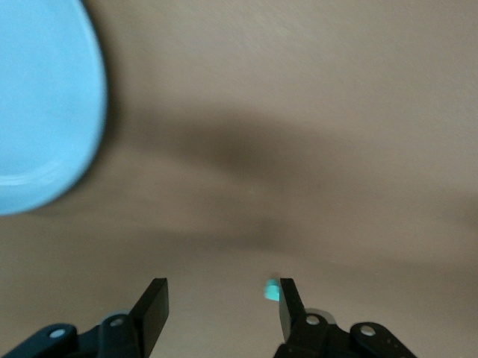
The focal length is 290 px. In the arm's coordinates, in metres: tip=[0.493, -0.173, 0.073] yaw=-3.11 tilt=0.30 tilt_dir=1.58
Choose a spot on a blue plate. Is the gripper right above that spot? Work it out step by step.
Blue plate: pixel (52, 68)
Spot straight below the gripper: (229, 220)
Gap right in the picture ≈ -0.114 m
Gap up in the picture ≈ 0.120 m
Picture right, in the arm's axes = (cos(yaw), sin(yaw)) = (cos(-3.11), sin(-3.11)) = (-1.000, -0.032)
Picture up, in the arm's axes = (-sin(yaw), cos(yaw)) = (0.032, -1.000)
Move = gap right * picture right + gap up * picture up = -0.114 * (-1.000, -0.032) + 0.120 * (0.032, -1.000) = (0.118, -0.116) m
Target = tip + move = (0.493, -0.173) + (0.118, -0.116) = (0.611, -0.289) m
Distance to move = sqrt(0.118^2 + (-0.116)^2) = 0.165 m
Lined up (within 0.02 m)? 0.165 >= 0.02, so no
